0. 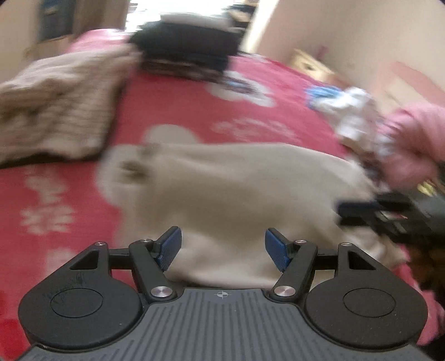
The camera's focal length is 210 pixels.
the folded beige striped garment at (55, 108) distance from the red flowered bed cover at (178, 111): 225 mm.
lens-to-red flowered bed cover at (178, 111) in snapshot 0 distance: 367 mm.
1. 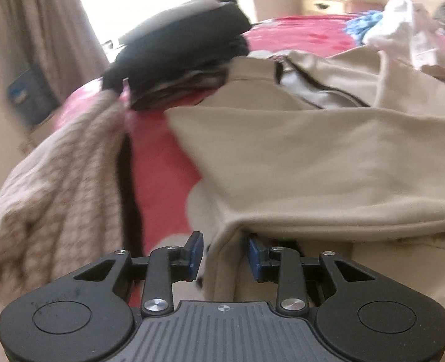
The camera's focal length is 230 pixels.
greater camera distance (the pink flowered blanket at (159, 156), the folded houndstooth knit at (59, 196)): The pink flowered blanket.
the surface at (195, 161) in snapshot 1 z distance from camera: 224 mm.
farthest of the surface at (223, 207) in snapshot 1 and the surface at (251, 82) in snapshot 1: The surface at (251, 82) in snapshot 1.
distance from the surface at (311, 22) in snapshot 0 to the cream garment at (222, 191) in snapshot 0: 2054 mm.
